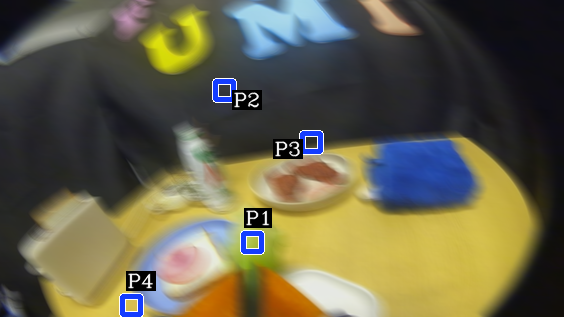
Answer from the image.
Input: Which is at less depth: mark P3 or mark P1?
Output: mark P1
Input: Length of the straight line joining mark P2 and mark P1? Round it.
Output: around 66 cm
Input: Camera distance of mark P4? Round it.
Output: around 16 cm
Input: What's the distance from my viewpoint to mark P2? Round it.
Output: around 67 cm
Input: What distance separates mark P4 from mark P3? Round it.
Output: around 71 cm
